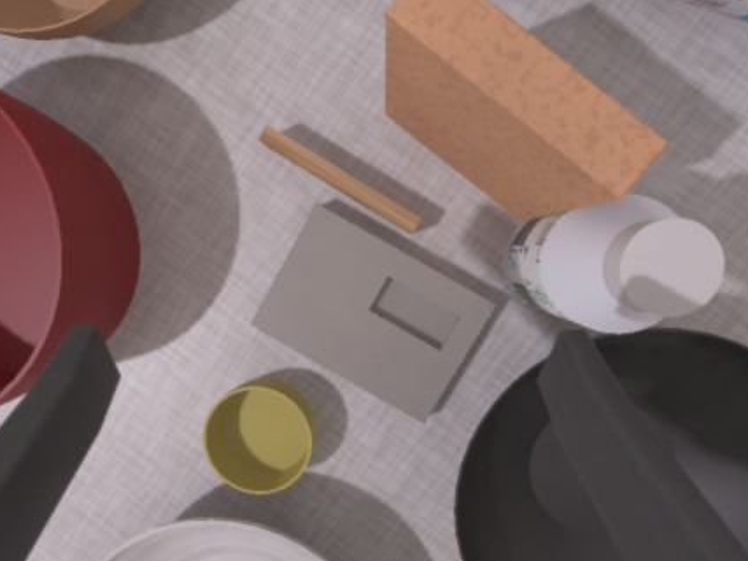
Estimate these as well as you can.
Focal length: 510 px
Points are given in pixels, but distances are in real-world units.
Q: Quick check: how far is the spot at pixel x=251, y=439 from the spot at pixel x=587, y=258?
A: 19.6 centimetres
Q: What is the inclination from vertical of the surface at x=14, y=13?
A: 39°
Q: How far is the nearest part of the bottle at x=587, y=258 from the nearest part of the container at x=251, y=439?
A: 12.4 centimetres
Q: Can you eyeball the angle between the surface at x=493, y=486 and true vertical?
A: 48°
